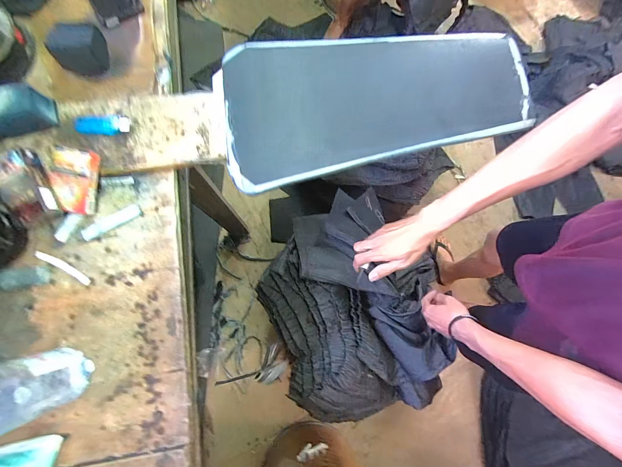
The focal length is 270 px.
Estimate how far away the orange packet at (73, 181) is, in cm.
38.8
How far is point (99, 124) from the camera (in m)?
0.410
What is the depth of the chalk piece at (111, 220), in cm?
40.5
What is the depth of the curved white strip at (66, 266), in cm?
38.8
